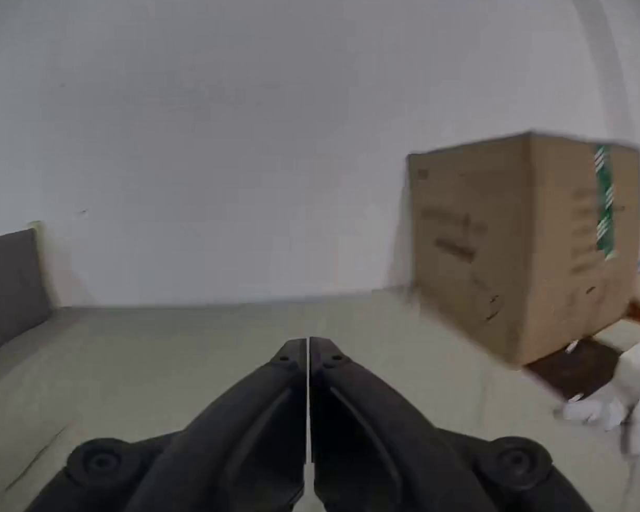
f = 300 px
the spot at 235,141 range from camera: 90.8 cm
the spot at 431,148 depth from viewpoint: 99.7 cm
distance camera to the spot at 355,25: 84.8 cm
